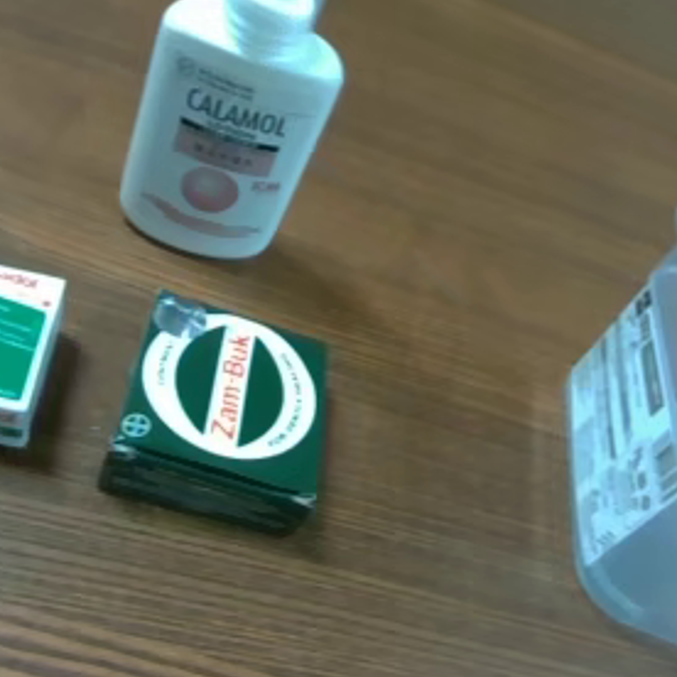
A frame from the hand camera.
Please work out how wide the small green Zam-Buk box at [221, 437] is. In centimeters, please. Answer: 6.0 centimeters
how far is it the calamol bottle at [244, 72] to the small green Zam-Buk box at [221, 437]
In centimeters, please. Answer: 11.4 centimeters
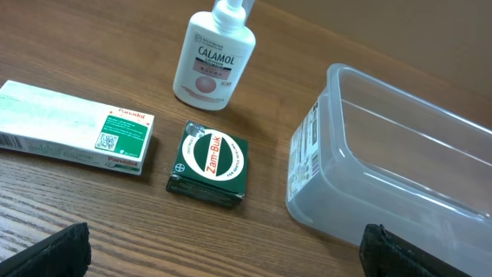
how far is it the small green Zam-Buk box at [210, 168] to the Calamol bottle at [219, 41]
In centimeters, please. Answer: 10.9 centimeters
